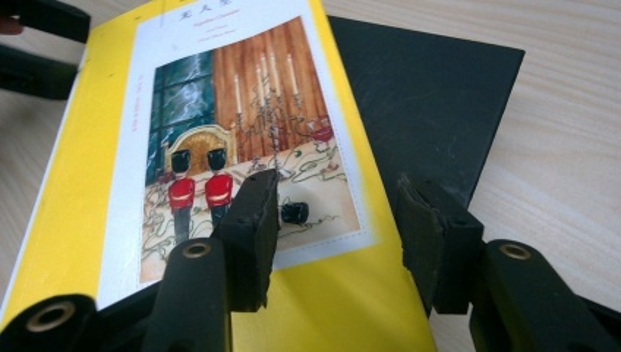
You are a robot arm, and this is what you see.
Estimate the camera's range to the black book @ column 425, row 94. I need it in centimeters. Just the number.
14.0
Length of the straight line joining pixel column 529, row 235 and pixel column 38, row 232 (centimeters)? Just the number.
21.3
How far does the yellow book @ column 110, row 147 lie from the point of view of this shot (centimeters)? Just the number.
14.7
